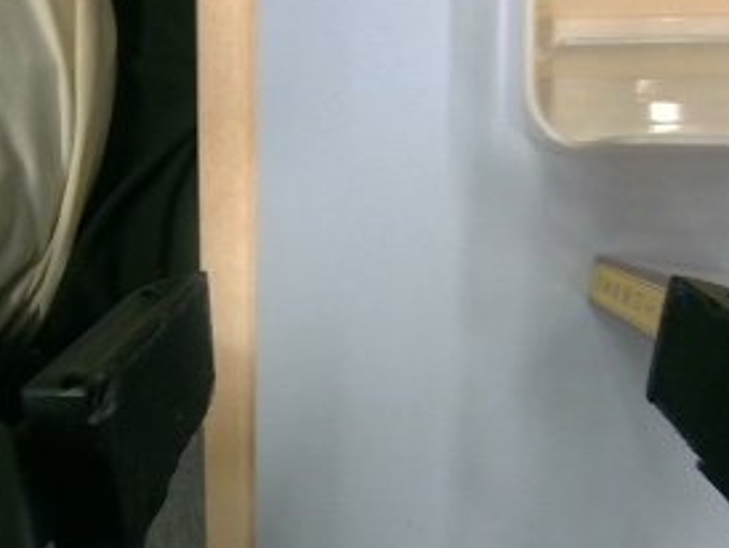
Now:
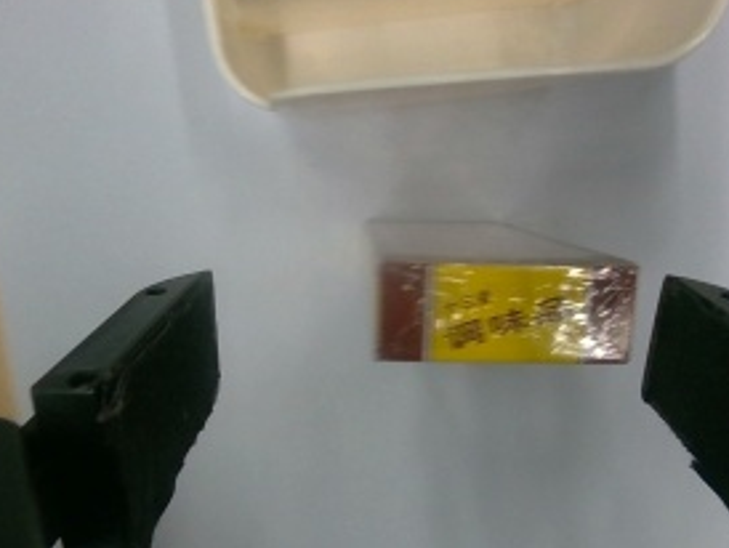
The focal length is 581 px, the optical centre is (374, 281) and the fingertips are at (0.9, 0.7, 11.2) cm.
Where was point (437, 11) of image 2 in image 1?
[707, 73]
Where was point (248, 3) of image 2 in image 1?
[559, 51]
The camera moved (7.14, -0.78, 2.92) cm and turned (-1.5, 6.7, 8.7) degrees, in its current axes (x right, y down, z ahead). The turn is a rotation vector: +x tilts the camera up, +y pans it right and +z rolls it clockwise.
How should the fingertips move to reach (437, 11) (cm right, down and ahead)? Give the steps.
Match in image 1: (707, 73)
Lens distortion: small
With the camera's turn undone = (707, 73) rotated by (1.5, -6.7, -8.7) degrees = (591, 26)
Shift in x = 591 - 437 = 154 px
Pixels from centre = 591 - 374 = 217 px
Depth = (focal length × move right - pixels from centre × move ahead) / shift = (581 × 7.14 - 217 × 2.92) / 154 = (4148.34 - 633.64) / 154 = 3514.7 / 154 = 22.8 cm
Right of the camera = (x - centre x) × depth / focal length = (437 - 374) × 22.8 / 581 = 2.5 cm
Down from the camera = (y - centre y) × depth / focal length = (11 - 281) × 22.8 / 581 = -10.6 cm
Offset = (right, down, depth) - fingertips = (2.5, -10.6, 22.8) - (0.9, 0.7, 11.2) = (1.6, -11.3, 11.6) cm
Between the fingers? no
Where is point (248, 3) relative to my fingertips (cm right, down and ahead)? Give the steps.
Match in image 1: (559, 51)
Lens distortion: small
With the camera's turn undone = (559, 51) rotated by (1.5, -6.7, -8.7) degrees = (451, 20)
Shift in x = 451 - 248 = 203 px
Pixels from centre = 451 - 374 = 77 px
Depth = (focal length × move right - pixels from centre × move ahead) / shift = (581 × 7.14 - 77 × 2.92) / 203 = (4148.34 - 224.84) / 203 = 3923.5 / 203 = 19.3 cm
Right of the camera = (x - centre x) × depth / focal length = (248 - 374) × 19.3 / 581 = -4.2 cm
Down from the camera = (y - centre y) × depth / focal length = (3 - 281) × 19.3 / 581 = -9.2 cm
Offset = (right, down, depth) - fingertips = (-4.2, -9.2, 19.3) - (0.9, 0.7, 11.2) = (-5.1, -9.9, 8.1) cm
Between the fingers? no
